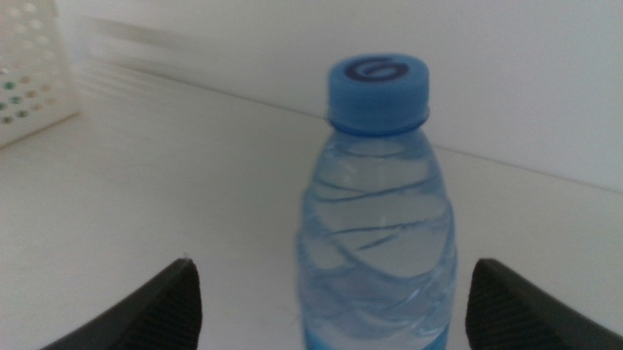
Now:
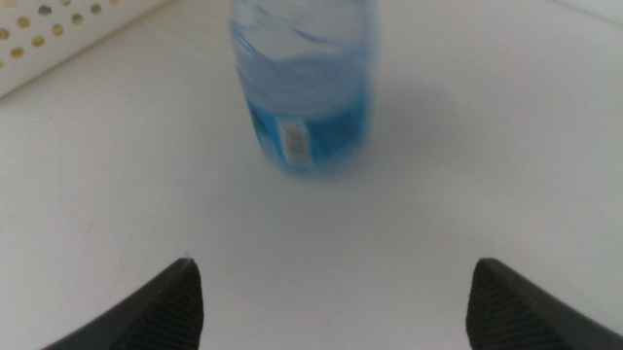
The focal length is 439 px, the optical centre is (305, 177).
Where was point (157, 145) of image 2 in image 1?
out of view
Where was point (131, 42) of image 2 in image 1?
out of view
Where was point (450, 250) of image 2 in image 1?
hidden
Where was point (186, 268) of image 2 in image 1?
on the gripper
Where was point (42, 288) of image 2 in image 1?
out of view
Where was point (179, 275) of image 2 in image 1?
on the gripper
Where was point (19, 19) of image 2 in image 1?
out of view
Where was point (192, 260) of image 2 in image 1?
on the gripper
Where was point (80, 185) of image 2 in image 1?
out of view
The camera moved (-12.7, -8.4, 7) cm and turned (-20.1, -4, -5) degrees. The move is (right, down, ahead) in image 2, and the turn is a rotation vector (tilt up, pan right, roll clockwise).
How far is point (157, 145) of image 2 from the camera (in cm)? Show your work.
In image 1: out of view, so can't triangulate
Estimated depth ≈ 27.9 cm
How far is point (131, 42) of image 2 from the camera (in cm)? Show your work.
In image 1: out of view, so can't triangulate
Estimated depth ≈ 33.8 cm
